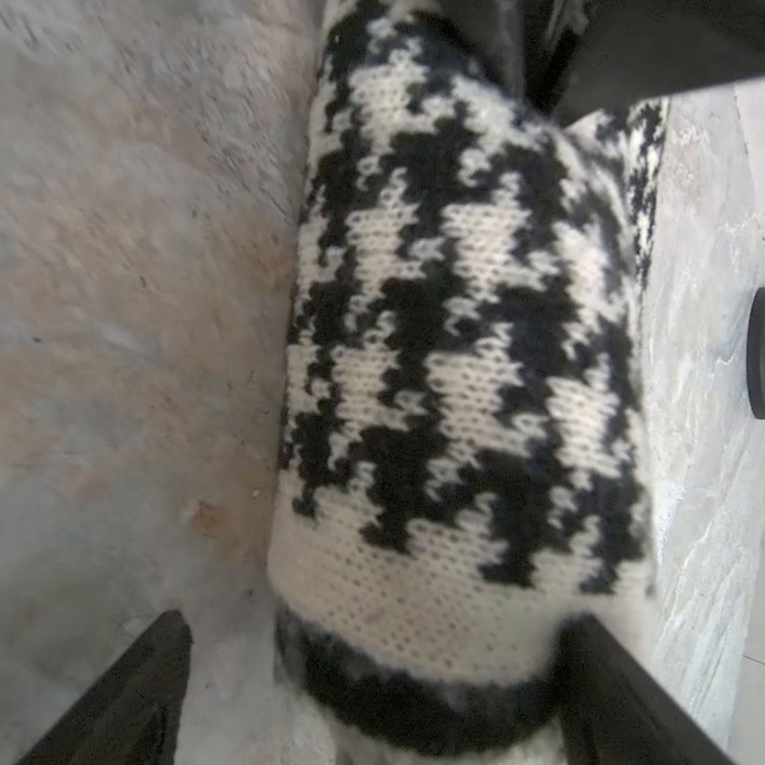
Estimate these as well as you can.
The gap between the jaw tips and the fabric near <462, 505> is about 3.4 cm.
